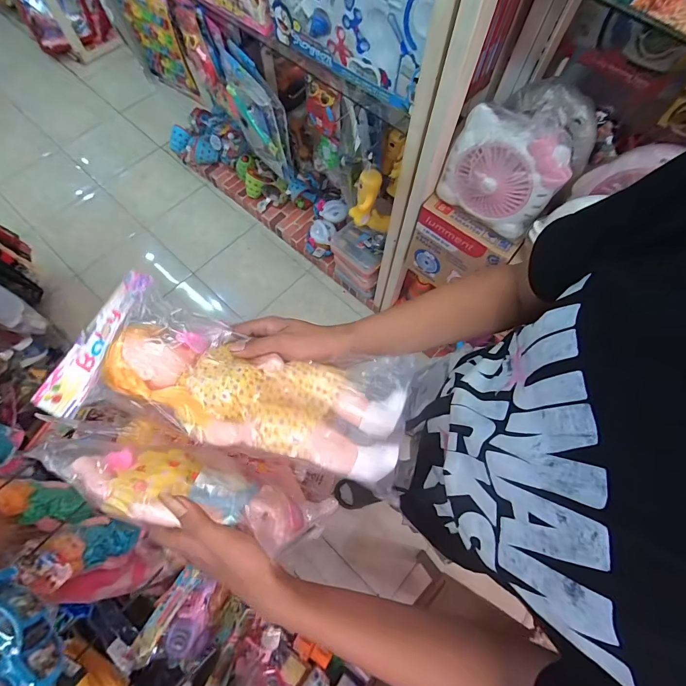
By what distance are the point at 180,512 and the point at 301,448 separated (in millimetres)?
124

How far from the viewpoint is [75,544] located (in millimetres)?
765

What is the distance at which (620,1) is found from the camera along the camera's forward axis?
19.03 inches

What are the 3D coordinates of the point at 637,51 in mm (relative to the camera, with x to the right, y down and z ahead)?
(660, -654, 812)

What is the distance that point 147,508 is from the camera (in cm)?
34.2

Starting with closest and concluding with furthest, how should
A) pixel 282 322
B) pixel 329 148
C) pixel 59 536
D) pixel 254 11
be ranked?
pixel 282 322, pixel 59 536, pixel 254 11, pixel 329 148

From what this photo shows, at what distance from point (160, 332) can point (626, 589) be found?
0.442 meters

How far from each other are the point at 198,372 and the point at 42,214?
7.509ft

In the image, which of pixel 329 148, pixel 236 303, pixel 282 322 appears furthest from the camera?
pixel 236 303

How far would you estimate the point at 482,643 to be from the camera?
36.2 cm

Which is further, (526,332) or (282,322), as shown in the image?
(282,322)

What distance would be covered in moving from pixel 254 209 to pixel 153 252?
1.740ft

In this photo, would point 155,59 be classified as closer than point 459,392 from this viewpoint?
No

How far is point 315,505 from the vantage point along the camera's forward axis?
1.614 feet

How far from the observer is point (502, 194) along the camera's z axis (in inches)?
33.05

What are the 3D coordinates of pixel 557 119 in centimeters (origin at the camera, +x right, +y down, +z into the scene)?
(41.3, -42.9, 69.6)

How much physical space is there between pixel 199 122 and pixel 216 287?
84.7 centimetres

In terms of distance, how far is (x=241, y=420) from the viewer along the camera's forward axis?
0.372m

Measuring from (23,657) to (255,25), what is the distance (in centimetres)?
132.3

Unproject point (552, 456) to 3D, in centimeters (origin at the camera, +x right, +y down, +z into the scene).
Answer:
(17.6, 9.6, 30.5)

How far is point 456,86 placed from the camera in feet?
2.516

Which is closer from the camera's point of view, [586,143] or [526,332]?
[526,332]

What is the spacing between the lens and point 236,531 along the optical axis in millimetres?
353
